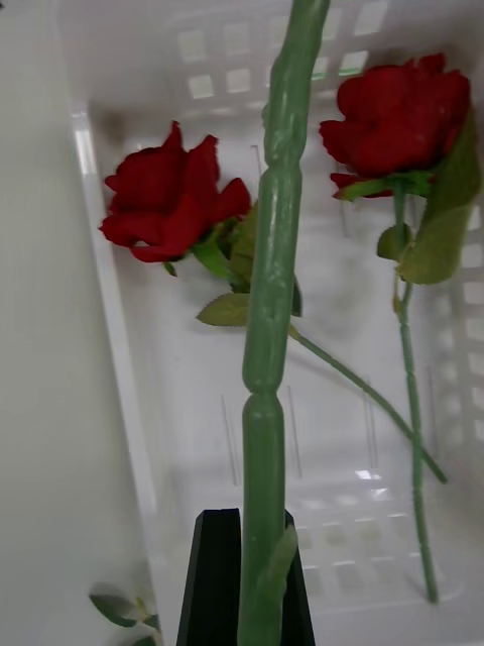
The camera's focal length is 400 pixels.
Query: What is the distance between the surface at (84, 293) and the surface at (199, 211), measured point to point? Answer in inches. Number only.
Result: 5.0
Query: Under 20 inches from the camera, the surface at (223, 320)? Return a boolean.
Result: True
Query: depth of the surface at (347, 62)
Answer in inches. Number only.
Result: 9.8
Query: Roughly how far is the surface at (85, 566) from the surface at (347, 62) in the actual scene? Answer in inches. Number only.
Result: 16.7
